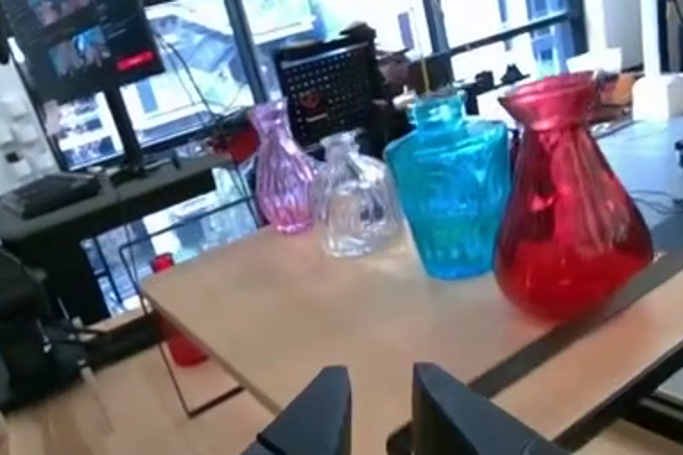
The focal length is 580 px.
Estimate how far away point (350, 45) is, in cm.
240.9
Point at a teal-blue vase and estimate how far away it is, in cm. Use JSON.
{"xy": [447, 160], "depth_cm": 31.1}
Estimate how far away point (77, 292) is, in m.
1.097
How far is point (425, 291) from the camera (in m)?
0.336
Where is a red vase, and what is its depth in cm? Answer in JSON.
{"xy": [574, 244], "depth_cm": 24.7}
